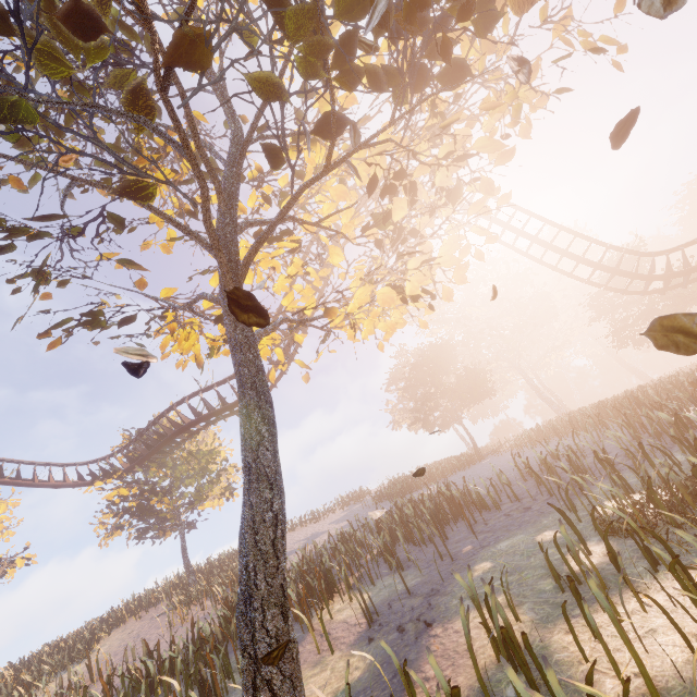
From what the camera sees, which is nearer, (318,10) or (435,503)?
(318,10)

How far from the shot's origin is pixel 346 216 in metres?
8.02

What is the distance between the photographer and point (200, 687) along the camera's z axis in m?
7.43

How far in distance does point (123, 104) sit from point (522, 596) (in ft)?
27.4

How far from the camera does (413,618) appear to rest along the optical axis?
671cm

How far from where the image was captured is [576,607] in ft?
15.8

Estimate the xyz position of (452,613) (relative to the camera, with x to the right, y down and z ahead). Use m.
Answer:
(1.84, 4.70, 6.18)

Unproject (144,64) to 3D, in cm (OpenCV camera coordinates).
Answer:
(-238, -331, 407)

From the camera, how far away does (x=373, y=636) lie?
6730 millimetres

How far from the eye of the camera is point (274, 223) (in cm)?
462

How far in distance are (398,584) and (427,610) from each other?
2.33 m

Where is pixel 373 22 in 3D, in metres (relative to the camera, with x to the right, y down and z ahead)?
(0.13, -1.74, 1.86)

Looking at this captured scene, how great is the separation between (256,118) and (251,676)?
648 centimetres

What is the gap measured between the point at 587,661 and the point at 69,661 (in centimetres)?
2607

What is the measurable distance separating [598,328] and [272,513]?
88.3 metres

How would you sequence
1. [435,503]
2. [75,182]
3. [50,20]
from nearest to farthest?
[50,20] < [75,182] < [435,503]

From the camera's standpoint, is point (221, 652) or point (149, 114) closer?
point (149, 114)

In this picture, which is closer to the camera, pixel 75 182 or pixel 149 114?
pixel 149 114

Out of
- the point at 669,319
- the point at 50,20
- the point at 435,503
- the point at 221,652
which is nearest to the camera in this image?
the point at 669,319

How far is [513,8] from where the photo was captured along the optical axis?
3.72 meters

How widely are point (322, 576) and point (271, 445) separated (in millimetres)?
9186

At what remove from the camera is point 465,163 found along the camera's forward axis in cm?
591

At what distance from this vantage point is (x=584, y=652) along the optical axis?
3822 mm
